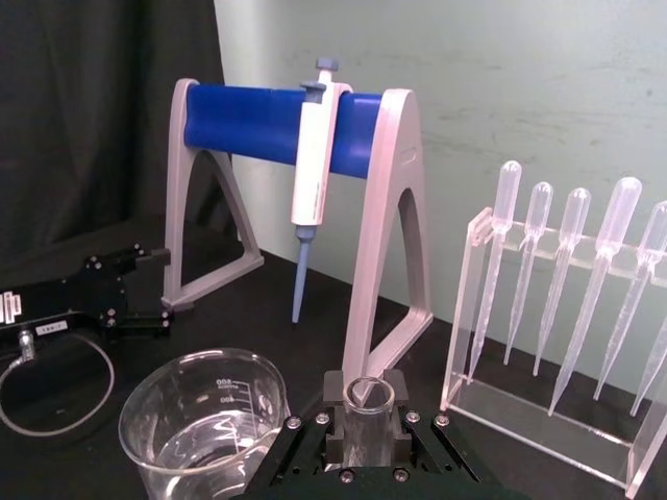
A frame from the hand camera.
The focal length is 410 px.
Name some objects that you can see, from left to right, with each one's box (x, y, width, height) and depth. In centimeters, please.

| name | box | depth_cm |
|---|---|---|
| glass beaker | [119, 348, 170, 152] | 28.9 |
| blue pipette stand | [163, 79, 270, 302] | 32.6 |
| clear acrylic rack | [441, 207, 226, 292] | 32.9 |
| plastic transfer pipette | [468, 161, 53, 222] | 30.0 |
| white micropipette | [503, 182, 50, 183] | 28.2 |
| plastic transfer pipette | [533, 188, 58, 188] | 26.5 |
| plastic transfer pipette | [548, 177, 94, 239] | 24.7 |

